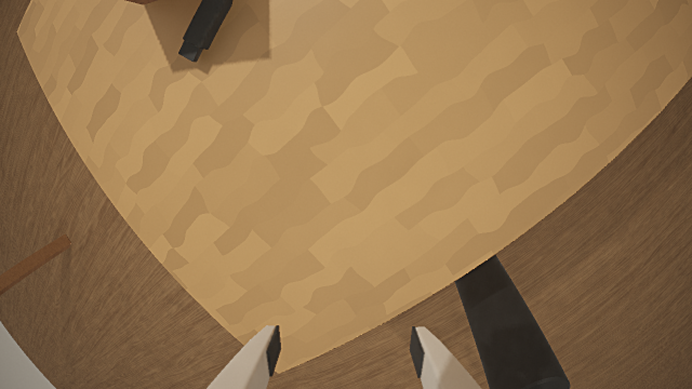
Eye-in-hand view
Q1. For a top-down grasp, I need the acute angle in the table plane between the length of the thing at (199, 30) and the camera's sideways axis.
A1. 58°

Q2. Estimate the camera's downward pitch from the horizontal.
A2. 71°

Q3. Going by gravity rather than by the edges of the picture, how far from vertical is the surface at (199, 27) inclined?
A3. 89°

